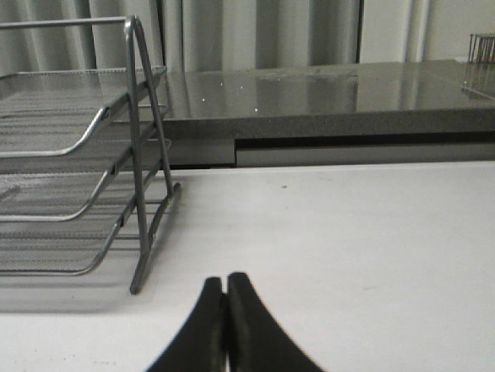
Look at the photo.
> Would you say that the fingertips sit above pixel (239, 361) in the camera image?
Yes.
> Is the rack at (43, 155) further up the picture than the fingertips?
Yes.
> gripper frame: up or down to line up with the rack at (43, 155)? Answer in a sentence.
Shift down.
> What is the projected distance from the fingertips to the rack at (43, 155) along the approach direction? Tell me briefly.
Looks like 265 millimeters.
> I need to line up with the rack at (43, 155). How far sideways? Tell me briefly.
About 165 millimeters left.
